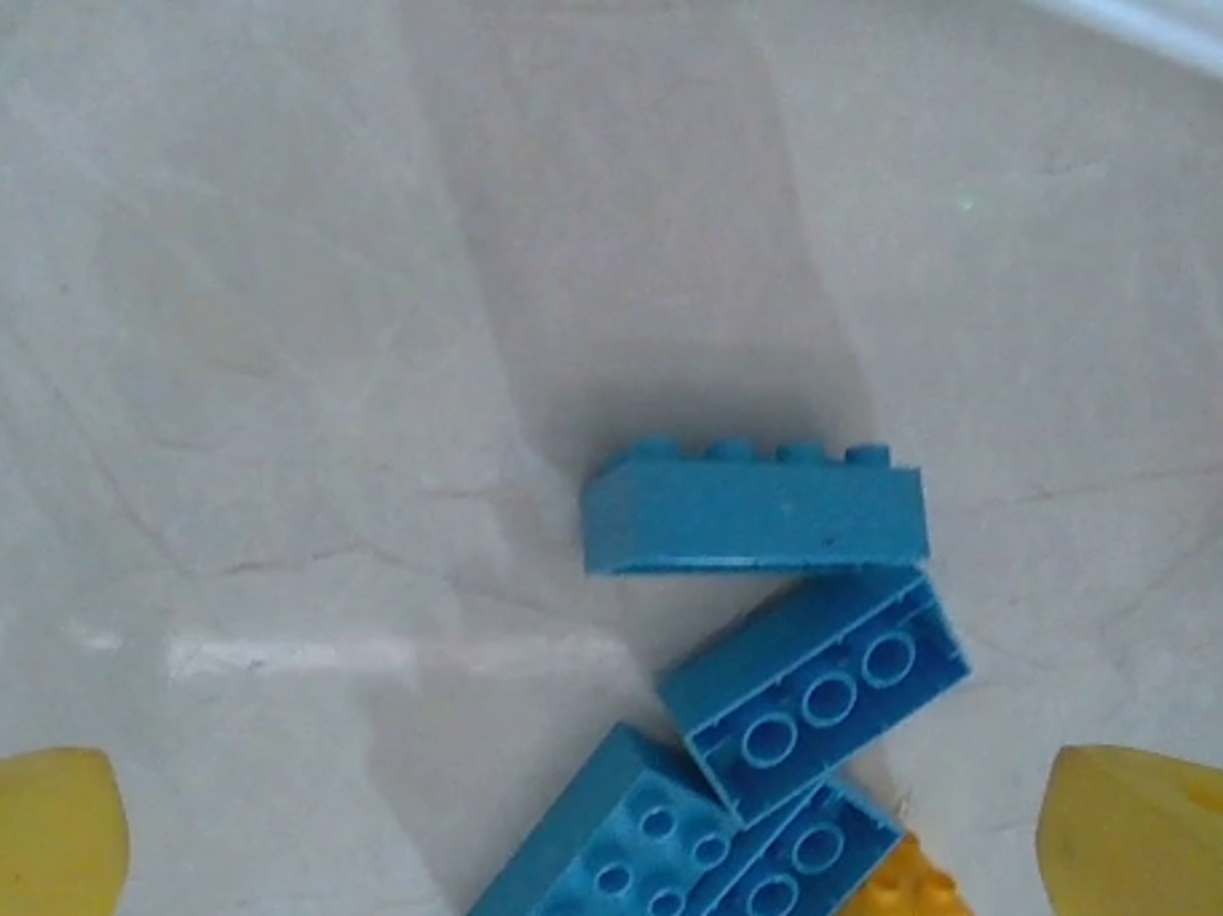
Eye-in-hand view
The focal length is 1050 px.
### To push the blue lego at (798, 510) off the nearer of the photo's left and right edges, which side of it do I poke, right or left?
left

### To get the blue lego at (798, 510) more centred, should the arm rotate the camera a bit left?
no

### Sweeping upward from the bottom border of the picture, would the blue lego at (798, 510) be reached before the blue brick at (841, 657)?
no

